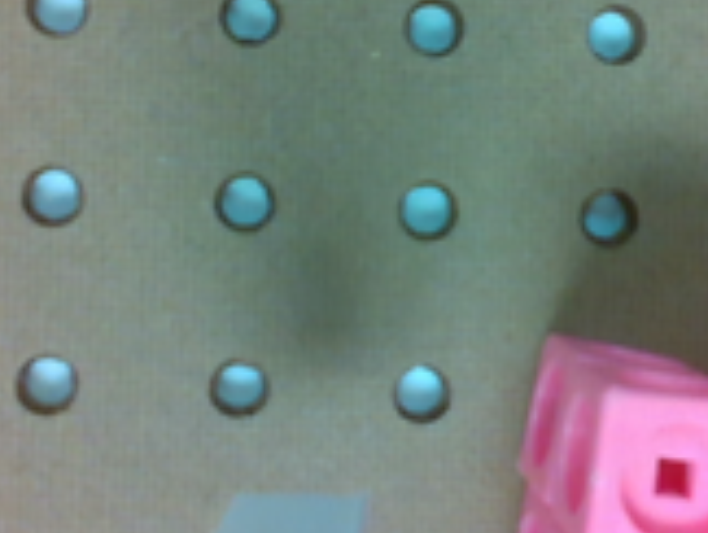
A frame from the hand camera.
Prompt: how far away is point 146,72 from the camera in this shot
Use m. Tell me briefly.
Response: Point 146,72 sits 0.181m from the camera.

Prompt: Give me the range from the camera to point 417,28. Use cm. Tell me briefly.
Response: In camera coordinates, point 417,28 has a depth of 18.4cm.

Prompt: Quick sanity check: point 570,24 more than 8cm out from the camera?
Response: yes

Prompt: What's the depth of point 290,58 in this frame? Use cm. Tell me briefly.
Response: From the lens, point 290,58 is about 18.2cm away.

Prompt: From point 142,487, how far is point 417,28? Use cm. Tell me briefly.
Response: The actual distance between point 142,487 and point 417,28 is close to 7.3cm.

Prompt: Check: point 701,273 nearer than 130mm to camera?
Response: no

